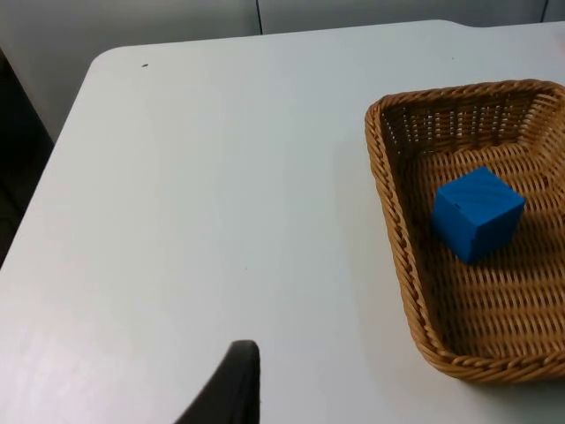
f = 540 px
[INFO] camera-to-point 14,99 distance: 205.0 cm
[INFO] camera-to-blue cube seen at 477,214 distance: 43.2 cm
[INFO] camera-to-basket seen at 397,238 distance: 42.4 cm
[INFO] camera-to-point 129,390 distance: 43.3 cm
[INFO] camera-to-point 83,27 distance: 85.7 cm
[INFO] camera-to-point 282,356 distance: 43.7 cm
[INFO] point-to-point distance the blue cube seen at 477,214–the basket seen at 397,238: 6.8 cm
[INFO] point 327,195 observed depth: 55.2 cm
